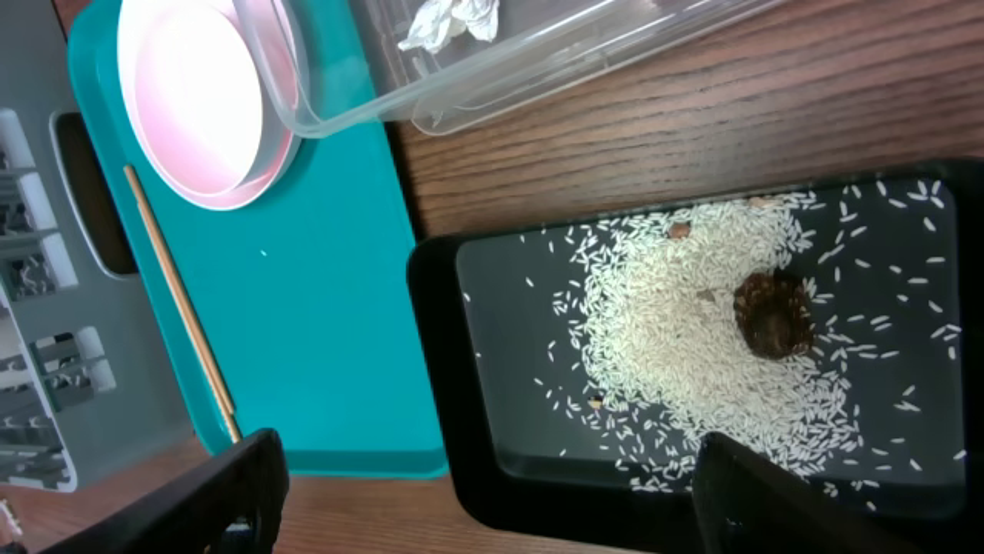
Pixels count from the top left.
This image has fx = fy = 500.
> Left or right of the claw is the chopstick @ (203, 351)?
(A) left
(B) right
(A)
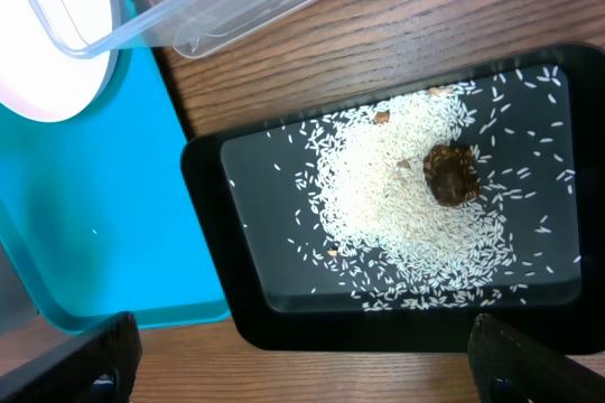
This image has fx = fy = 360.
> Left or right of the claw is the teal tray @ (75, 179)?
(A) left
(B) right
(A)
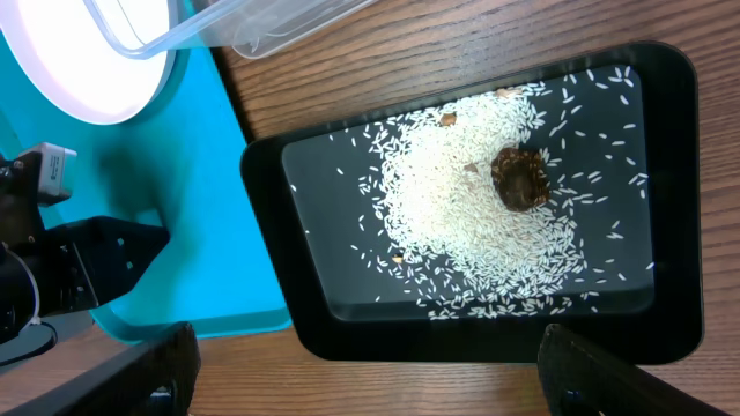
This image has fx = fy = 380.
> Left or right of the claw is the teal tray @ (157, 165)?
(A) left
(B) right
(A)
